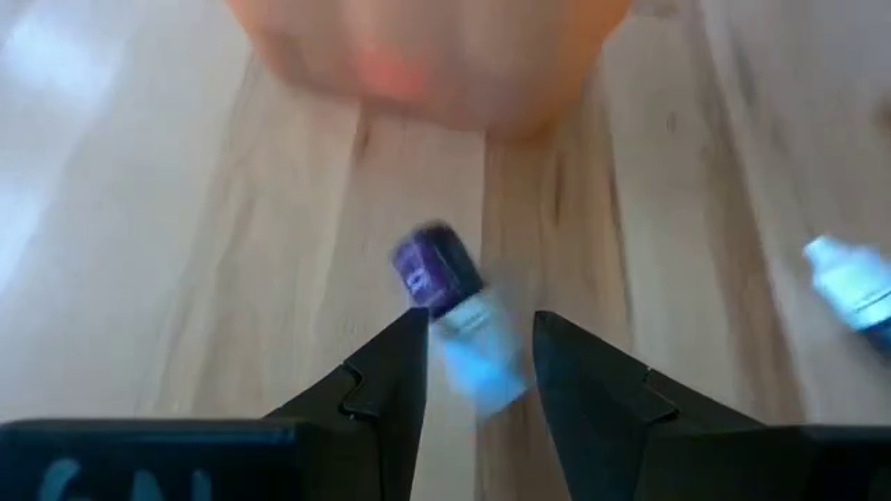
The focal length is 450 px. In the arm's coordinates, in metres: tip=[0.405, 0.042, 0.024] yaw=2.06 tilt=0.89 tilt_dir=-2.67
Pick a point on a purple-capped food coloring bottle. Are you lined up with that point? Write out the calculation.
Purple-capped food coloring bottle: pixel (453, 306)
Where the gripper would land if lowered straight down: (488, 340)
Offset right in the image ~ -0.009 m
Offset up in the image ~ 0.007 m
Image right, in the arm's axes = (cos(yaw), sin(yaw)) = (cos(2.06), sin(2.06)) = (-0.470, 0.883)
Image up, in the arm's axes = (-sin(yaw), cos(yaw)) = (-0.883, -0.470)
Move = offset right * image right + offset up * image up = -0.009 * (-0.470, 0.883) + 0.007 * (-0.883, -0.470) = (-0.002, -0.011) m
Goal = tip + move = (0.405, 0.042) + (-0.002, -0.011) = (0.403, 0.031) m
Distance to move = sqrt((-0.002)**2 + (-0.011)**2) = 0.011 m
Lined up (within 0.02 m)? 0.011 < 0.02, so yes
